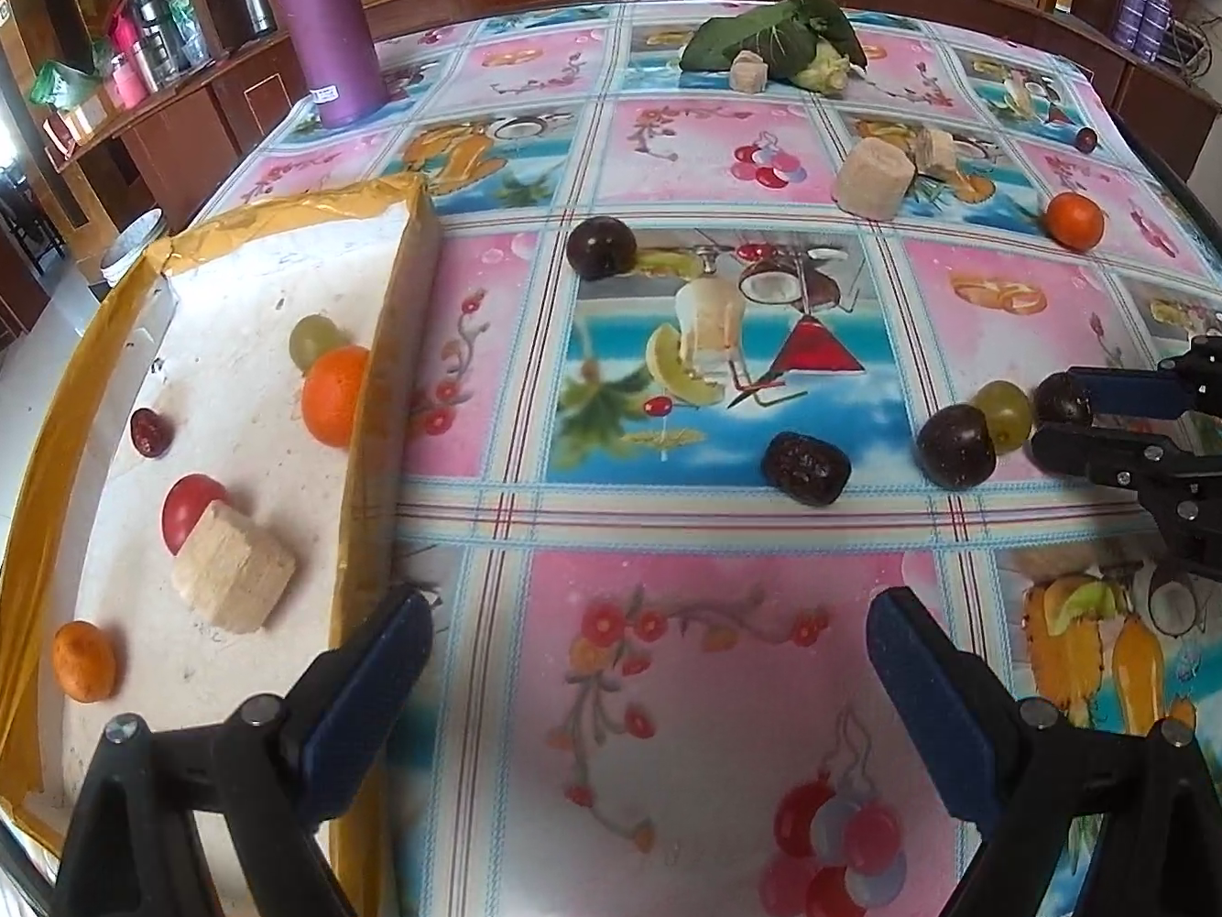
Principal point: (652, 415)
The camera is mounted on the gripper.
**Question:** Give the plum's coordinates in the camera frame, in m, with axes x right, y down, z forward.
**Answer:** (-0.018, -0.072, 0.209)

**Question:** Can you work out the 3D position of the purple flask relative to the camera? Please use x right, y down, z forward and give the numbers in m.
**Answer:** (-0.240, -0.317, 0.272)

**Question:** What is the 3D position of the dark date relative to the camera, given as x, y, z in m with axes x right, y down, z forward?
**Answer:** (0.045, 0.010, 0.156)

